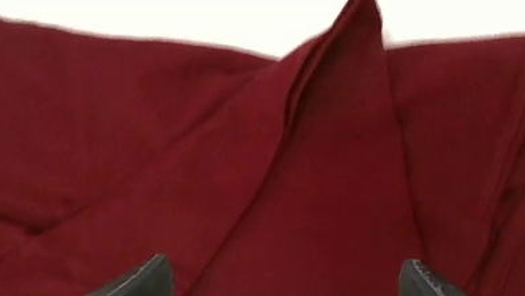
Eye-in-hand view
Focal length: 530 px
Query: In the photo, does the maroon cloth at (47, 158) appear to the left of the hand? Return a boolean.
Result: True
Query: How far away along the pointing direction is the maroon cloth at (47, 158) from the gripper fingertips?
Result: 13.3 centimeters
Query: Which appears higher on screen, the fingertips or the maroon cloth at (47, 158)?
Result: The maroon cloth at (47, 158)
